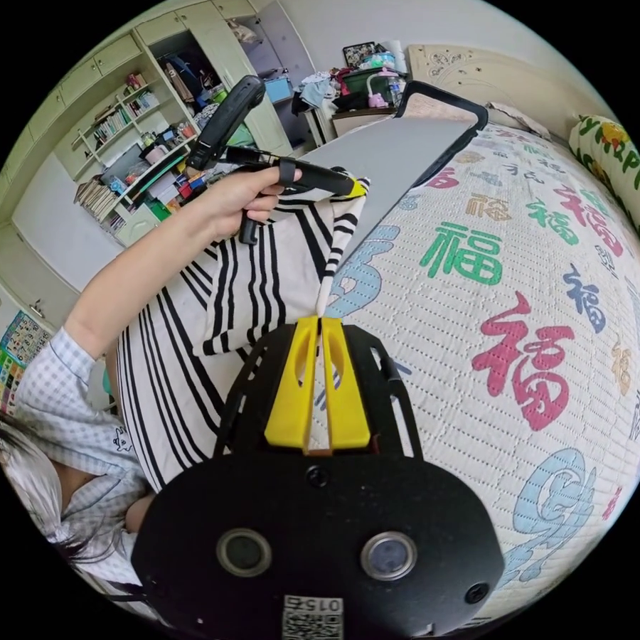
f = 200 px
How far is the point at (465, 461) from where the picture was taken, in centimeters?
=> About 10.7 cm.
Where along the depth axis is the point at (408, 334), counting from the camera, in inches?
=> The point at (408, 334) sits about 6.9 in away.
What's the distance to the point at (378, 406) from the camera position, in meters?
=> Roughly 0.067 m.
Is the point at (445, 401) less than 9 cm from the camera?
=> No
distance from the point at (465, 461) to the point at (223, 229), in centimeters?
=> Close to 34.5 cm.
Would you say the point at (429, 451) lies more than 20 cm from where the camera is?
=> No
